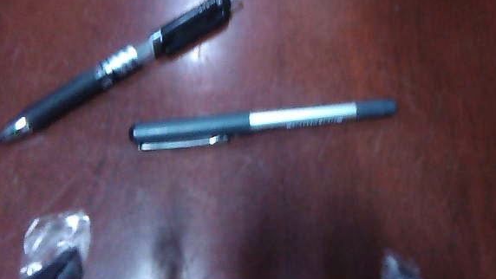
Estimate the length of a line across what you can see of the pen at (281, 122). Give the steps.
Actual size ≈ 13.6 cm
Edge pixels: (130, 138), (394, 111)
Size in the image = √((394 - 130)² + (138 - 111)²) = 265 px
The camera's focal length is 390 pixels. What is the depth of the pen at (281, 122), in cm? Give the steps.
Depth = focal length · actual size / size in the image = 390 · 13.6 / 265 = 20.0 cm
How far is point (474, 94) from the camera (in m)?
0.225
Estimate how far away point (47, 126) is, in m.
0.201
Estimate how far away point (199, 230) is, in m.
0.186
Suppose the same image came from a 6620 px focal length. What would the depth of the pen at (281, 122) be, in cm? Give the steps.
Depth = focal length · actual size / size in the image = 6620 · 13.6 / 265 = 339.7 cm
